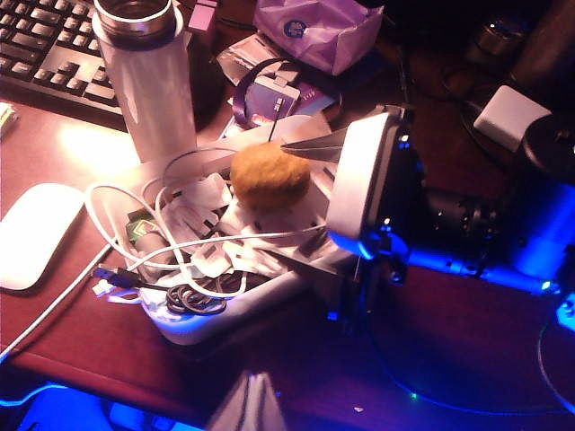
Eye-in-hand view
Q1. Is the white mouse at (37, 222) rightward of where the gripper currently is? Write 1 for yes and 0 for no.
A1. 0

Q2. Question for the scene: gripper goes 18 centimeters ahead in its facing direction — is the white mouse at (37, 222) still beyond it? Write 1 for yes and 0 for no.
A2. 1

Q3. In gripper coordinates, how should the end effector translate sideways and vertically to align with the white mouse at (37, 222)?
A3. left 24.4 centimeters, down 11.9 centimeters

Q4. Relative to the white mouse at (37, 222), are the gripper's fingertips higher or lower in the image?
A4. lower

